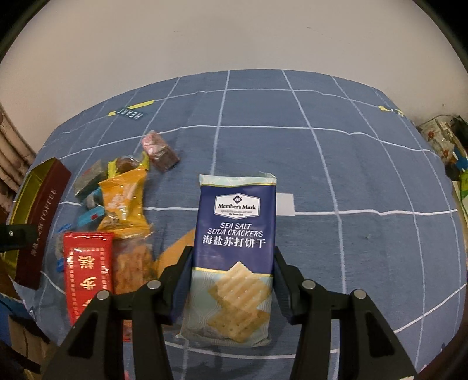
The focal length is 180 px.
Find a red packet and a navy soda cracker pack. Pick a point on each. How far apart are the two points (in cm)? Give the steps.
Red packet: at (87, 251), depth ≈ 12.4 cm
Navy soda cracker pack: at (228, 307), depth ≈ 9.1 cm
Difference in the image plane ≈ 13.4 cm
Depth difference = 12.4 - 9.1 = 3.3 cm
Total distance = √(difference in the image plane² + depth difference²) = √(13.4² + 3.3²) = 13.8 cm
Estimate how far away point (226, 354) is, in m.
0.10
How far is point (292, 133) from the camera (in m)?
0.21
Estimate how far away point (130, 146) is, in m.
0.24
